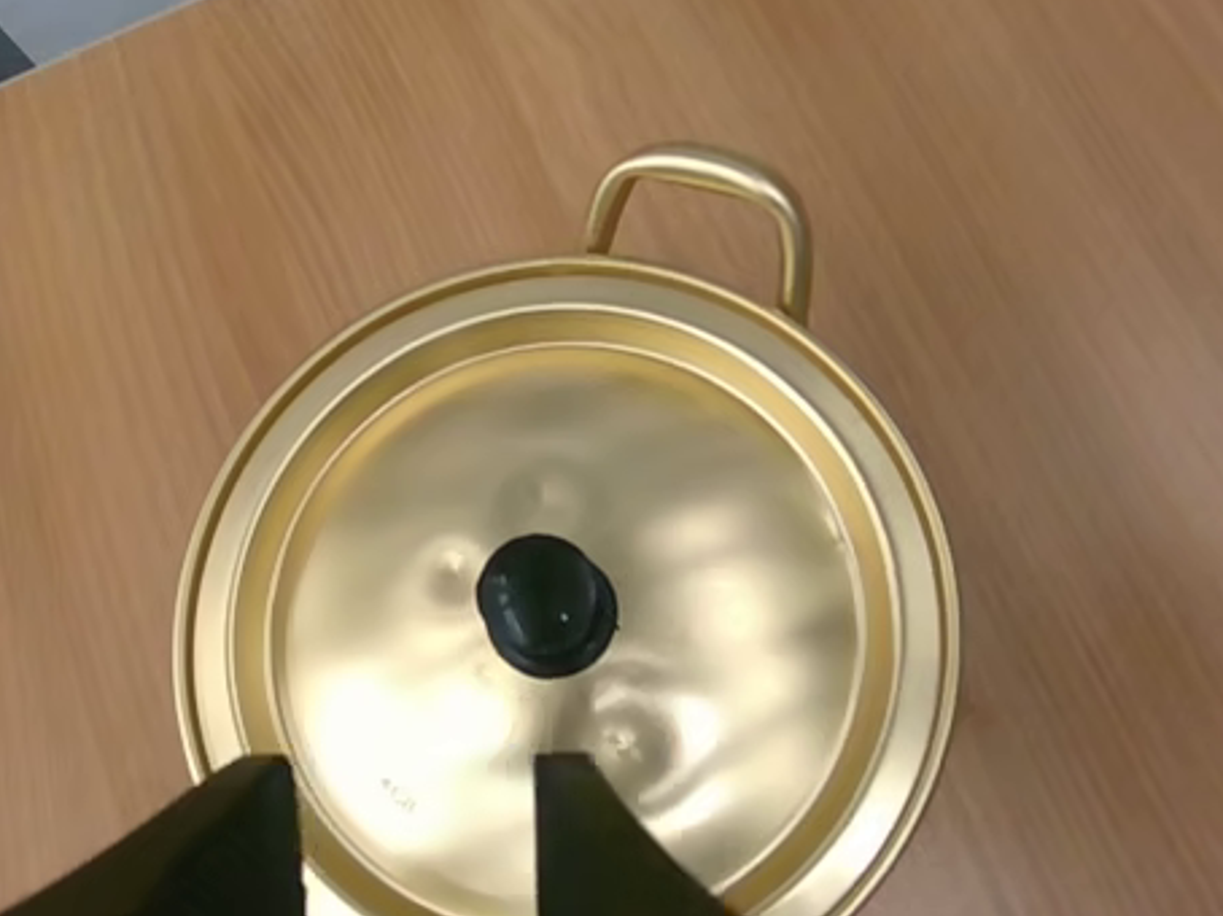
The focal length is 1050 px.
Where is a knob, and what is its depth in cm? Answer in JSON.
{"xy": [542, 612], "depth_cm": 20.2}
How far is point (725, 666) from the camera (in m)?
0.219
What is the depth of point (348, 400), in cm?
25.3
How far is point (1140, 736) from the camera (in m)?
0.265
